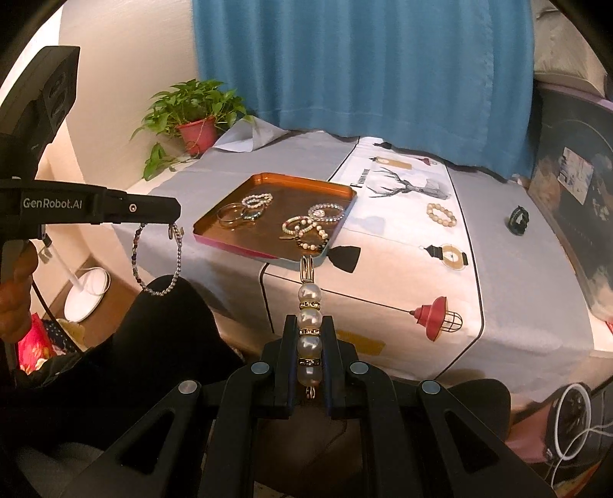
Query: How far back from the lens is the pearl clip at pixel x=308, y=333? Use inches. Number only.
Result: 4.1
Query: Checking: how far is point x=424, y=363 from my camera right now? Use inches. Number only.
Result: 12.5
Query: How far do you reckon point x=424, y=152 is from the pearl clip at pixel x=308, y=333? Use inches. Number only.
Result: 34.4
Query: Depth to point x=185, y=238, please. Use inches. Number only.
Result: 15.8
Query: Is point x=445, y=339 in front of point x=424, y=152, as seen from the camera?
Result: Yes.
